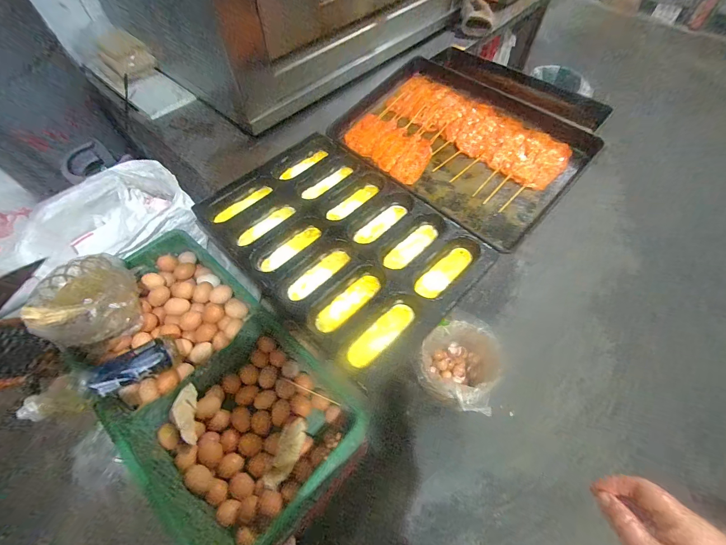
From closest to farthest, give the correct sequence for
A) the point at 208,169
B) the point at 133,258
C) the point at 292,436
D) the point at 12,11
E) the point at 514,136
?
the point at 292,436
the point at 133,258
the point at 514,136
the point at 208,169
the point at 12,11

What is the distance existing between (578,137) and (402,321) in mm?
663

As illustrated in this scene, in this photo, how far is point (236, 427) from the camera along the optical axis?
2.232 feet

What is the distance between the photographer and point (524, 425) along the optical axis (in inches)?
47.53

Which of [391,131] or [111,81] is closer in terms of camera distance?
[391,131]

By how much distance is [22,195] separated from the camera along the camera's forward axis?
58.94 inches

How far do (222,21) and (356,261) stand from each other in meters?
0.700

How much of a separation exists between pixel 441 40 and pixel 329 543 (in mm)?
1851

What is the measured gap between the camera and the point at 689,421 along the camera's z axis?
47.15 inches

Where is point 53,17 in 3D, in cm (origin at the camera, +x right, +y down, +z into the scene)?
(-112.2, -92.3, 115.9)

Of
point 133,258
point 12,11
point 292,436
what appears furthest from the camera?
point 12,11

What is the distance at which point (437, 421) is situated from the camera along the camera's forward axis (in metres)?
1.336

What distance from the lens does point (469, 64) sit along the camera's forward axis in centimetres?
109.3

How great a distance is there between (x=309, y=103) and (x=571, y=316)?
142.0cm

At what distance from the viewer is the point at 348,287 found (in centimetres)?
67.9

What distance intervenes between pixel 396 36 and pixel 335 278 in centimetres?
109.4

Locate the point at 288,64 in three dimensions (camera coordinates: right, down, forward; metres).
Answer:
(-0.227, -0.632, 0.973)

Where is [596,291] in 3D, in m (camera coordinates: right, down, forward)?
(1.074, 0.089, 1.471)

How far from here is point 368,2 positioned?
1.121 m

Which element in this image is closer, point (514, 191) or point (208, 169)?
point (514, 191)

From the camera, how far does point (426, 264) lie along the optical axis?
69.3 centimetres

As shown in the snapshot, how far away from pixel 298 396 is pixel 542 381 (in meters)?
1.033

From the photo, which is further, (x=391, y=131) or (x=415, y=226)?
(x=391, y=131)
